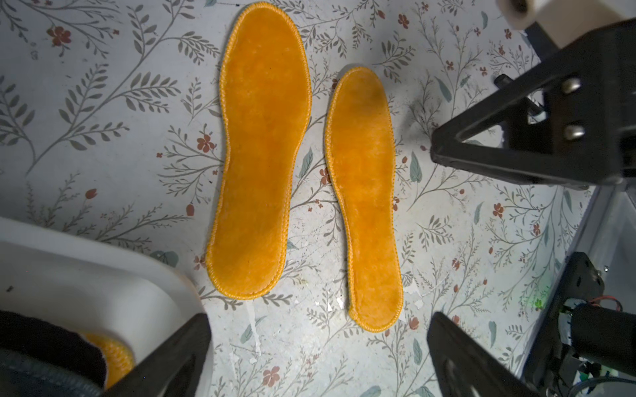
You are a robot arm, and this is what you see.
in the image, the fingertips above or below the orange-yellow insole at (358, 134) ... Below.
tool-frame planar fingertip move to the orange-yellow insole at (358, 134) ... 0.041 meters to the right / 0.041 meters up.
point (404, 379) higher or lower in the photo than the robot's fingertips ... Lower.
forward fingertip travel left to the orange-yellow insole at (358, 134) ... 0.160 meters.
